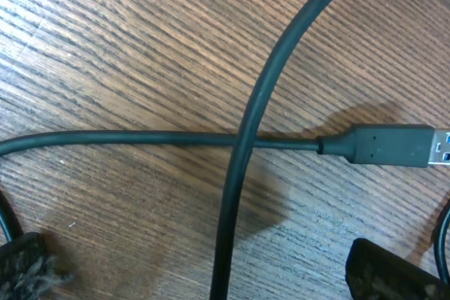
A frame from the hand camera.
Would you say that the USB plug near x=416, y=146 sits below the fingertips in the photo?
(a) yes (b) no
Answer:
(b)
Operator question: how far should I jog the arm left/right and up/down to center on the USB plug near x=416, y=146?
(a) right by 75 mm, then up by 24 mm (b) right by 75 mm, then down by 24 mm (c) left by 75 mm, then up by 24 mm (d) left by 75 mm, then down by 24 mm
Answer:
(a)
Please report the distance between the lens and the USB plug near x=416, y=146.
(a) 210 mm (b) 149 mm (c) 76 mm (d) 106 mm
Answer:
(d)
